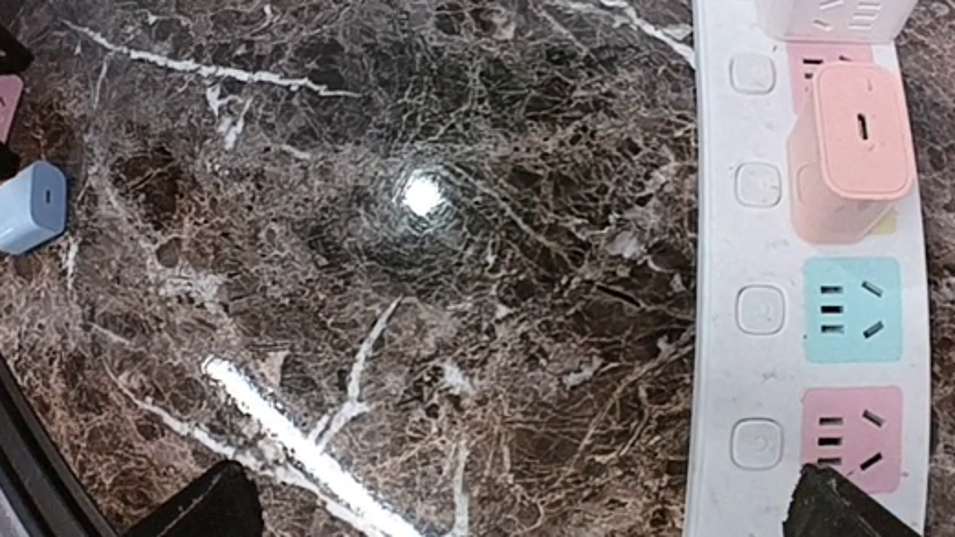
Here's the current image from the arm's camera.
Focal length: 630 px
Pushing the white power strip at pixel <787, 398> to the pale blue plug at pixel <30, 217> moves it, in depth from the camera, farther
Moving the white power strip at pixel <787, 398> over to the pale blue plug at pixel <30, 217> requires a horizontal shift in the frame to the left.
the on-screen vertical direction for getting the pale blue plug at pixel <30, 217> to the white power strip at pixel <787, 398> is down
